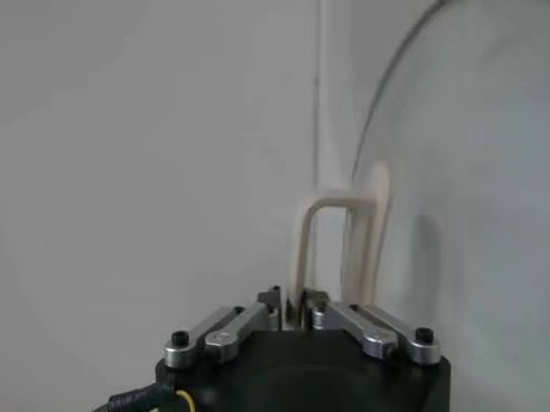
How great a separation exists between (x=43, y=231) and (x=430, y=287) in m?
0.577

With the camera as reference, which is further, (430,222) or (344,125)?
(344,125)

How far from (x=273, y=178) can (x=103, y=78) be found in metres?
0.288

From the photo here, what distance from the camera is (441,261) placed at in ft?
0.688

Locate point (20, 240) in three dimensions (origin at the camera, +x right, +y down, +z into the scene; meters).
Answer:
(-0.402, 0.054, 0.571)

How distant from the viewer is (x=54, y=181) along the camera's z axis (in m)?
0.555

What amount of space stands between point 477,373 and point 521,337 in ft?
0.131

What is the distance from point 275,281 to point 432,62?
0.467 metres

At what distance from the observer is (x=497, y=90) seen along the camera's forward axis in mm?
162

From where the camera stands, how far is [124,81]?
1.741 ft

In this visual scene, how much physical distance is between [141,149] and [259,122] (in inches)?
7.18

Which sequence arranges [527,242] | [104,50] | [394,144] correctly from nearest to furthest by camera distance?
[527,242] < [394,144] < [104,50]

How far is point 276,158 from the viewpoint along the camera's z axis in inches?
22.52

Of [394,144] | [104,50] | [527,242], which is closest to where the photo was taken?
[527,242]

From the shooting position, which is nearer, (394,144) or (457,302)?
(457,302)

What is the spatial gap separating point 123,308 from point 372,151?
499 millimetres

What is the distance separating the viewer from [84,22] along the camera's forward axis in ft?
1.668

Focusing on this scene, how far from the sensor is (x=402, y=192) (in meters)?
0.258

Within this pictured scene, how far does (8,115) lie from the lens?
20.77 inches

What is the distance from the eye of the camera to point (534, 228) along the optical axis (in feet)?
0.467

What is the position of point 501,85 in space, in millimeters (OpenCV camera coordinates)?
(98, -52, 159)

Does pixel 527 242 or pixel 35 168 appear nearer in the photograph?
pixel 527 242

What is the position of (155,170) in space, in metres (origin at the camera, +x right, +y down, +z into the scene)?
(-0.184, -0.054, 0.563)
